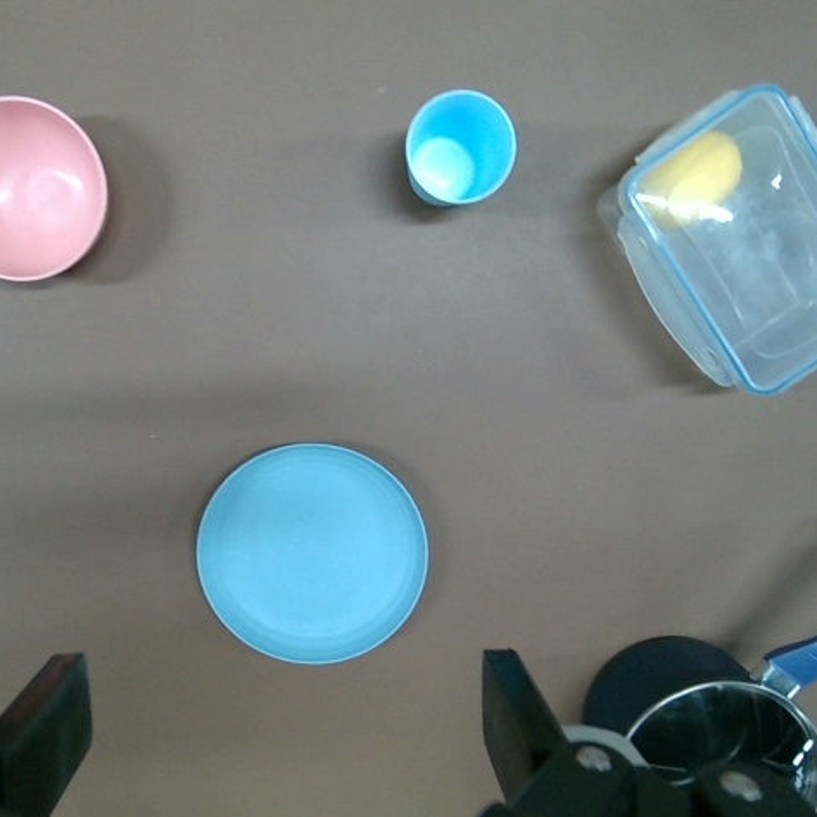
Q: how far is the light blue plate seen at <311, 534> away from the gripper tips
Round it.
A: 44 centimetres
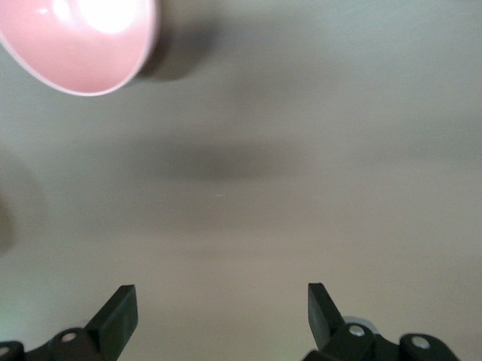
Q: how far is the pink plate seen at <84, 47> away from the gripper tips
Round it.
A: 26 centimetres
